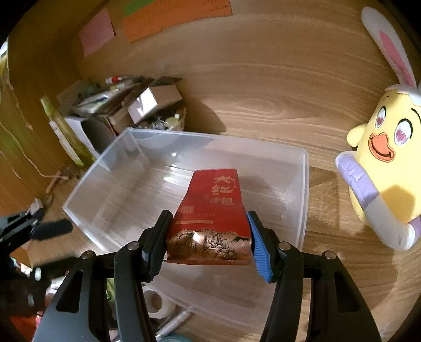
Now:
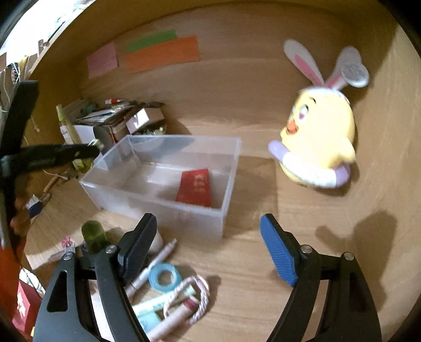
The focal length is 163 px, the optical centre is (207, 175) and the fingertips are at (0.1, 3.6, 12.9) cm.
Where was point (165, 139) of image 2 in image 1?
[180, 136]
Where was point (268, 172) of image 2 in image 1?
[328, 196]
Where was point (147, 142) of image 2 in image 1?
[156, 138]
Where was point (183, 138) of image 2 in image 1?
[207, 139]
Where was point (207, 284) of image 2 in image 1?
out of view
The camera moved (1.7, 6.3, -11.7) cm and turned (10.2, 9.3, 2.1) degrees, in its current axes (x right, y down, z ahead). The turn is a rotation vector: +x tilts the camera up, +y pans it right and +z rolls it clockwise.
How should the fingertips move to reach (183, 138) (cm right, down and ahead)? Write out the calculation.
Same point in image 1: (207, 139)
Lens distortion: small
Without the rotation = (207, 139) rotated by (-10.2, -9.3, -2.1) degrees = (180, 169)
Disparity in y = 169 - 138 = 31 px
Pixels from centre = 169 - 175 = -6 px
Depth = (focal length * move down - pixels from centre * move ahead) / disparity = (163 * 6.3 - (-6) * (-11.7)) / 31 = (1026.9 - 70.2) / 31 = 956.7 / 31 = 30.9 cm
Right of the camera ~ -4.8 cm
Down from the camera ~ -7.2 cm
From the fingertips = (right, down, depth) - fingertips = (-4.8, -7.2, 30.9) - (0.1, 3.6, 12.9) = (-4.9, -10.8, 18.0) cm
Between the fingers? no
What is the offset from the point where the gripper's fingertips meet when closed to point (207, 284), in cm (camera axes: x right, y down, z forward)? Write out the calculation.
Same point in image 1: out of view, so can't triangulate
Estimated depth ~ 16.0 cm
Right of the camera ~ 0.0 cm
Down from the camera ~ 12.7 cm
From the fingertips = (right, down, depth) - fingertips = (0.0, 12.7, 16.0) - (0.1, 3.6, 12.9) = (-0.1, 9.1, 3.1) cm
Between the fingers? no
